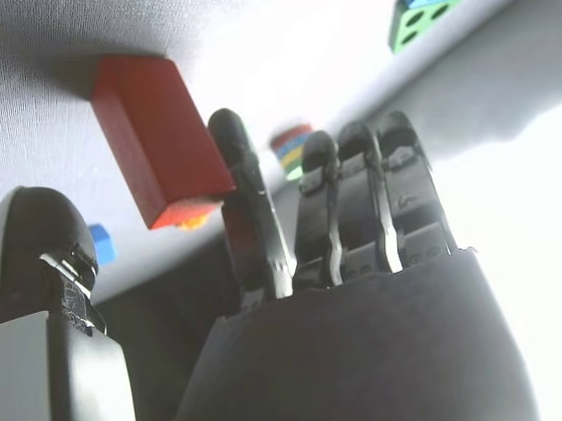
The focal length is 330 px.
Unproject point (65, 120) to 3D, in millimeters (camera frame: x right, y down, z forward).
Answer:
(-89, -37, 144)

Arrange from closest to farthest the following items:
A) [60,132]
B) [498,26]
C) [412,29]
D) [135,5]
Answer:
1. [135,5]
2. [60,132]
3. [412,29]
4. [498,26]

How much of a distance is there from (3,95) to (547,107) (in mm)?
350

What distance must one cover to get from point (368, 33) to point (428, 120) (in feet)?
0.565

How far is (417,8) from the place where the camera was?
0.186m

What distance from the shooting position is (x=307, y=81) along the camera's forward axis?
0.731 feet

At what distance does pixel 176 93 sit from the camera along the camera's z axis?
0.127 m

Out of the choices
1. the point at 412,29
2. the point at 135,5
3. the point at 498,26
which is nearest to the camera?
the point at 135,5

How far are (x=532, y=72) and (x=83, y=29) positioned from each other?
0.320 metres

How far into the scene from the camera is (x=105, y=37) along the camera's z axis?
11.6 centimetres

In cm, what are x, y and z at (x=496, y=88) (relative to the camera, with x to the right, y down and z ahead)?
(19.1, -10.9, 29.2)

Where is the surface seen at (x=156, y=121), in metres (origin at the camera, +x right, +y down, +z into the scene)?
(-0.043, -0.030, 0.119)

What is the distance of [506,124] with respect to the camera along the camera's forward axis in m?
0.291

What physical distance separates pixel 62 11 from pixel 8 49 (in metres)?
0.020

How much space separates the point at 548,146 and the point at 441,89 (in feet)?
0.360

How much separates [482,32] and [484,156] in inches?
4.29

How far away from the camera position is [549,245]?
30.5 centimetres

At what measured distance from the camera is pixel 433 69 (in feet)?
1.086

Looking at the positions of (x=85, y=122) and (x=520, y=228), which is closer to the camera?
(x=85, y=122)

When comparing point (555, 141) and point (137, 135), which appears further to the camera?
point (555, 141)

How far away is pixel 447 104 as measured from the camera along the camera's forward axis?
0.326m

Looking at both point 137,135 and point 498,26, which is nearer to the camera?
point 137,135

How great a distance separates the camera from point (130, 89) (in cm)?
12.1
